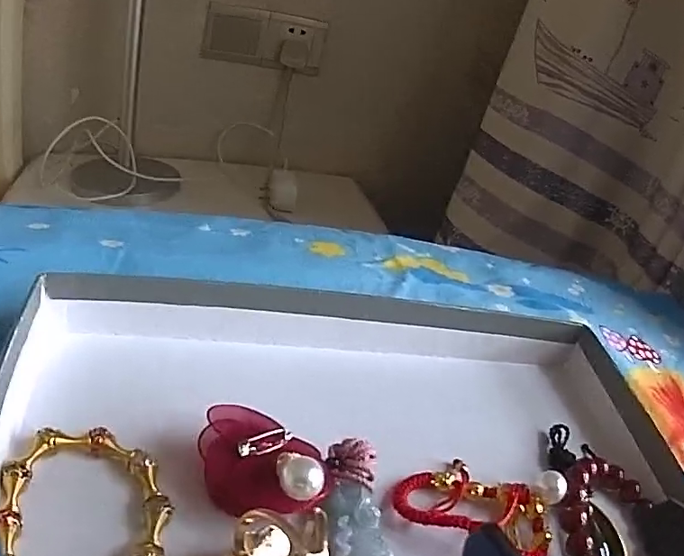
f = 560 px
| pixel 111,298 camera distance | 23.0 cm |
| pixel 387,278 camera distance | 34.2 cm |
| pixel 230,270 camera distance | 30.1 cm |
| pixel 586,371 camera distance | 29.9 cm |
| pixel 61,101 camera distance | 73.4 cm |
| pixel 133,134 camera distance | 72.4 cm |
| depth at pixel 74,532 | 15.1 cm |
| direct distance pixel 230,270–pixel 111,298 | 8.2 cm |
